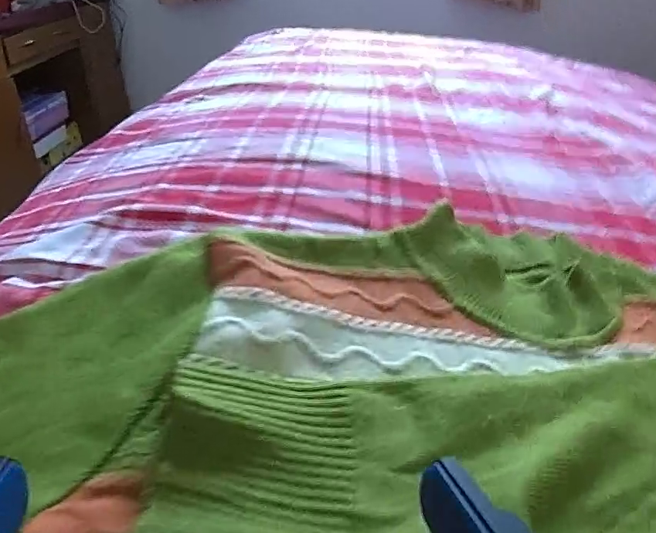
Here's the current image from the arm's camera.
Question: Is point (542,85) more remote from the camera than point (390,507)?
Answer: yes

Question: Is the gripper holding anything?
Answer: No, its jaws look open, with nothing clearly held between them.

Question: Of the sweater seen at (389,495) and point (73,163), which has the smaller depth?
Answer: the sweater seen at (389,495)

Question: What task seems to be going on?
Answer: The gripper seems to be about to fold or arrange a green sweater laid out on a bed.

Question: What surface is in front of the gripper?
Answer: A bed with a plaid cover

